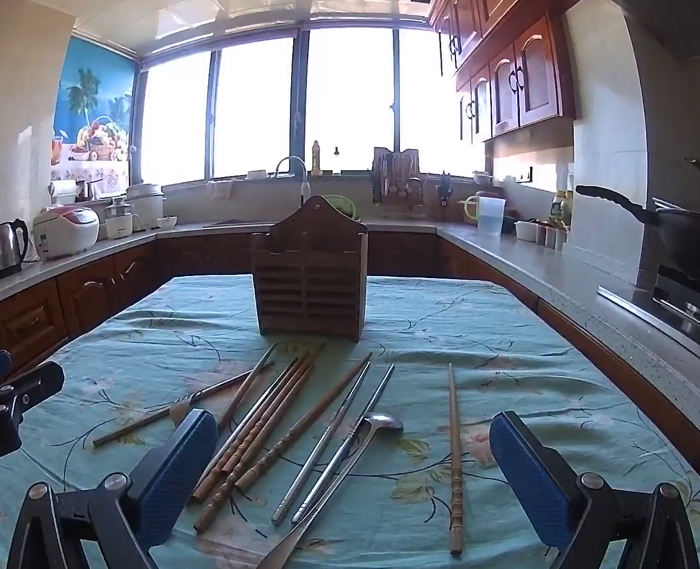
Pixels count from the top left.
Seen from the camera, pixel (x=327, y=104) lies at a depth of 1808 mm.
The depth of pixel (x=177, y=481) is 66 mm.
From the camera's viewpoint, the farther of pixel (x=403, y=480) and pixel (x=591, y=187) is pixel (x=591, y=187).
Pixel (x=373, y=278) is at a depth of 608 mm.
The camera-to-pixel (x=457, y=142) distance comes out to 1915 mm.
